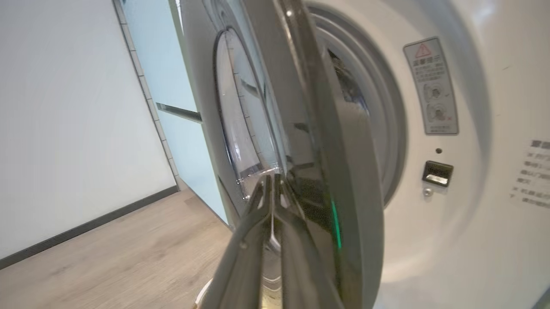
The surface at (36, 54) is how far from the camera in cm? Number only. 85.8
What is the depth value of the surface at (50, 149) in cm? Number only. 95.7
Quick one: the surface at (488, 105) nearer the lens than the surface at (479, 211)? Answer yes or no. yes
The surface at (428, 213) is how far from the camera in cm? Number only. 21.4
